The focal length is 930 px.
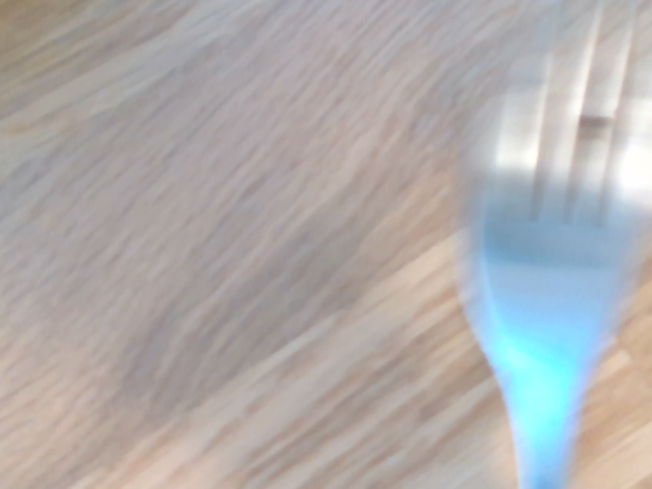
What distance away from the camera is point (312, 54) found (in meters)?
0.152

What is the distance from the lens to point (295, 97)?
15.2cm

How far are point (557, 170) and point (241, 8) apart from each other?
5.8 centimetres

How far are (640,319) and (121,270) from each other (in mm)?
84

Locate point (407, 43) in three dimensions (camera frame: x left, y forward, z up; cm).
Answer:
(-1.3, 15.2, 3.3)

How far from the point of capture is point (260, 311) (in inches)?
5.93

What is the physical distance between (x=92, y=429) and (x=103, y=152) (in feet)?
0.146

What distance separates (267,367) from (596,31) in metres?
0.077

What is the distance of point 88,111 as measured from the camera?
152 mm

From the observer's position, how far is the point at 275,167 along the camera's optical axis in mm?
152

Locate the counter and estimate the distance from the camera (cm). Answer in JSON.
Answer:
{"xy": [218, 307], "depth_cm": 15.1}

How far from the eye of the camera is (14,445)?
150 mm

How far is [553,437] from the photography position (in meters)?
0.149

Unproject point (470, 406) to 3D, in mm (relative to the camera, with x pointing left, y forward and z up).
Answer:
(-23, 150, -26)

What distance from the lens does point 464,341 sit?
5.92 inches
